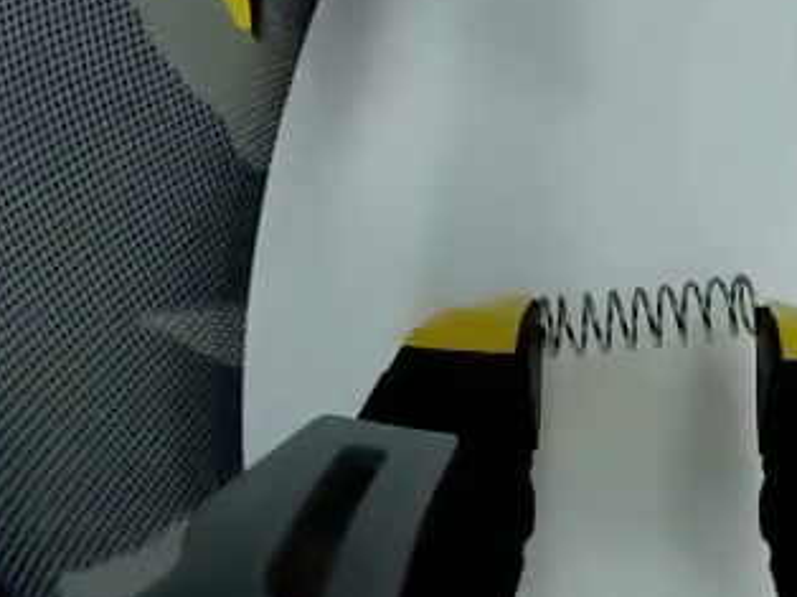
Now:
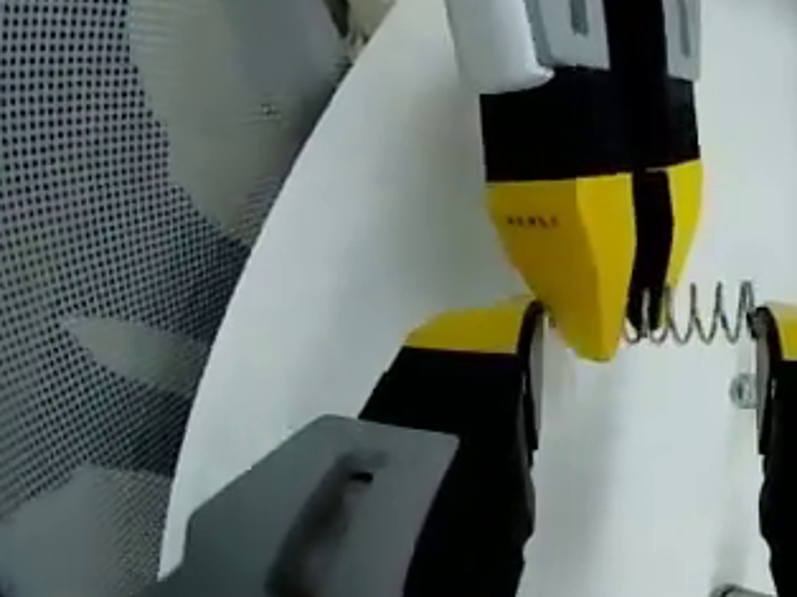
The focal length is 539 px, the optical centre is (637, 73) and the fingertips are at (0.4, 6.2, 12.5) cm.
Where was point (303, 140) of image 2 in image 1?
[299, 46]
